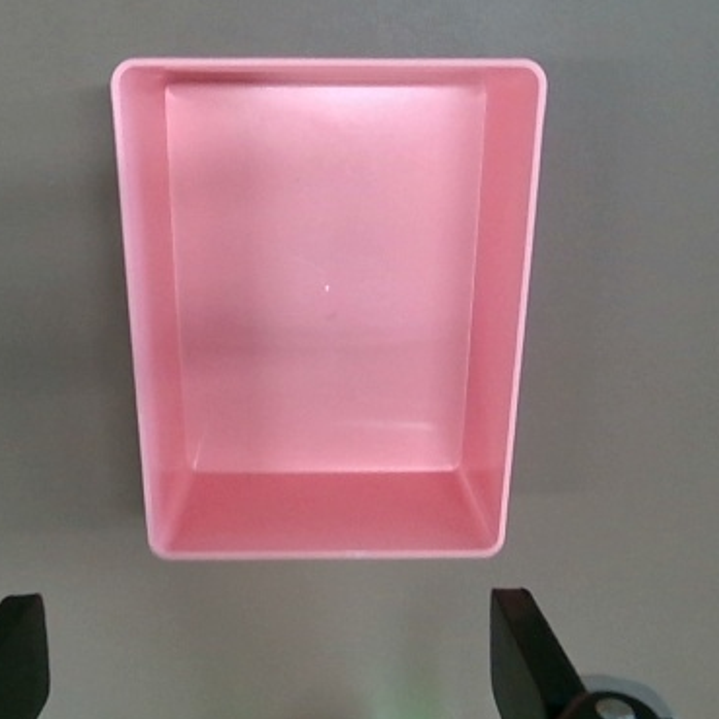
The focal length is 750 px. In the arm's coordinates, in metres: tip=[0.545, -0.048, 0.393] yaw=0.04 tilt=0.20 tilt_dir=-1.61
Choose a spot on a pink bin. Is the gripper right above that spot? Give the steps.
Pink bin: pixel (329, 214)
Going straight down, the gripper lands at: (306, 241)
Gap right in the picture ≈ 0.016 m
Gap up in the picture ≈ 0.018 m
Picture right, in the arm's axes = (cos(yaw), sin(yaw)) = (cos(0.04), sin(0.04)) = (0.999, 0.040)
Picture up, in the arm's axes = (-sin(yaw), cos(yaw)) = (-0.040, 0.999)
Move = gap right × picture right + gap up × picture up = 0.016 × (0.999, 0.040) + 0.018 × (-0.040, 0.999) = (0.015, 0.019) m
Goal = tip + move = (0.545, -0.048) + (0.015, 0.019) = (0.560, -0.029) m
Distance to move = √(0.015² + 0.019²) = 0.024 m
Lined up (within 0.02 m)? 0.024 ≥ 0.02, so no
